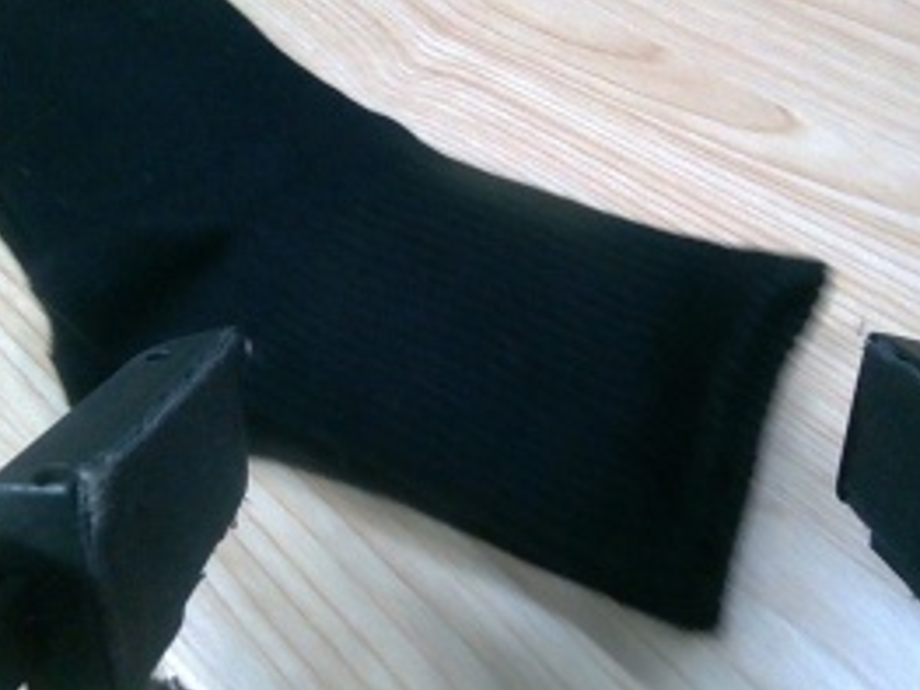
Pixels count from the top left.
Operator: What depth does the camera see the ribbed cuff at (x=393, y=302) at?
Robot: 15.6 cm
